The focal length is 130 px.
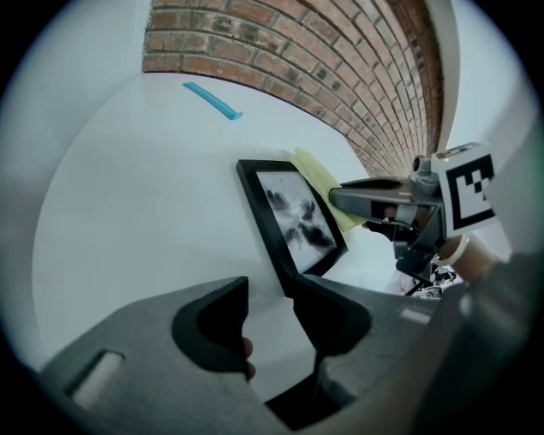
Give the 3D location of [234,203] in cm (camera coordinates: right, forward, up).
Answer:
(-3.8, 12.6, 1.4)

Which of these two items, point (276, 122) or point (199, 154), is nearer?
point (199, 154)

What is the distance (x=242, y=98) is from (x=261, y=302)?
384mm

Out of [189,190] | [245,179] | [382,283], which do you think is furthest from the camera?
[382,283]

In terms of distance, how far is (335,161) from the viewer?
1.004 feet

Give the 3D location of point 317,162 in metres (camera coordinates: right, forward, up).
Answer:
(0.071, 0.187, 0.086)

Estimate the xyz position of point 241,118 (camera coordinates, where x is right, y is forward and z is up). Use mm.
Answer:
(-54, 192, 176)

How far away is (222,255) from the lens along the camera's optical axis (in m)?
0.10

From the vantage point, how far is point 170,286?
0.07 m

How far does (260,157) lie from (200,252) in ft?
0.47

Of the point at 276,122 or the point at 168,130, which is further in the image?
the point at 276,122

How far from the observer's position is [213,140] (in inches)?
5.68

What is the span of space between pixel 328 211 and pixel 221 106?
25.4cm

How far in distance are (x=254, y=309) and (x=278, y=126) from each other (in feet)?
1.02

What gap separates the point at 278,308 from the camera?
0.351 feet

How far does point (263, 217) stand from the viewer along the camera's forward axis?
12.3 centimetres

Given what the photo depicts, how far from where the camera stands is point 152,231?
81 mm

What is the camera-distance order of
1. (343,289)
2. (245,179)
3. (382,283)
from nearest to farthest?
(343,289), (245,179), (382,283)

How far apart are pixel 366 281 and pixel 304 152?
24.4 centimetres

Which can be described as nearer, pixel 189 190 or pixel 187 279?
pixel 187 279

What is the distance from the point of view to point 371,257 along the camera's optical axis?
22.2 cm

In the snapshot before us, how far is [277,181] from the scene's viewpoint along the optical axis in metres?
0.16

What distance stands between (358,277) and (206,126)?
329 millimetres
